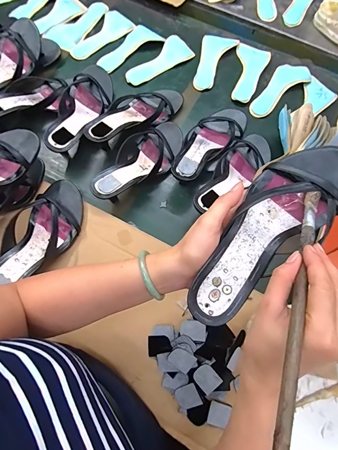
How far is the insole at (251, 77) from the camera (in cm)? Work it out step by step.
Endpoints: (254, 47), (237, 101)
True size: about 13.6 cm
Size in the image = sqrt((254 - 237)^2 + (101 - 47)^2) = 57 px
Focal length: about 290 px
Depth = focal length * true size / size in the image = 290 * 13.6 / 57 = 69.2 cm
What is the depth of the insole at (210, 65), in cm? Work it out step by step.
Endpoints: (216, 35), (203, 90)
True size: about 13.8 cm
Size in the image = sqrt((216 - 203)^2 + (90 - 35)^2) = 57 px
Depth = focal length * true size / size in the image = 290 * 13.8 / 57 = 70.2 cm
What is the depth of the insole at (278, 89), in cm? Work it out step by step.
Endpoints: (250, 113), (307, 67)
True size: about 17.2 cm
Size in the image = sqrt((307 - 250)^2 + (113 - 67)^2) = 73 px
Depth = focal length * true size / size in the image = 290 * 17.2 / 73 = 68.3 cm
